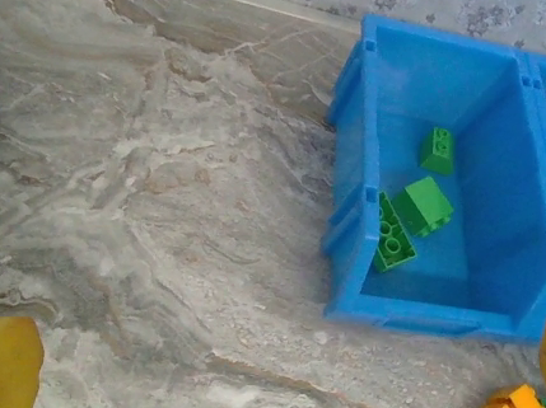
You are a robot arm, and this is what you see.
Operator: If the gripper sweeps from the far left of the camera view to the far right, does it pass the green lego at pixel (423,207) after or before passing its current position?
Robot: After
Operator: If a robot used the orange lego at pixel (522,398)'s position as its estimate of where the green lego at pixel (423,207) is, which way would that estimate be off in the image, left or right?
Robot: Right
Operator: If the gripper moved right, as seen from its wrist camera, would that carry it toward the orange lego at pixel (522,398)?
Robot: Yes
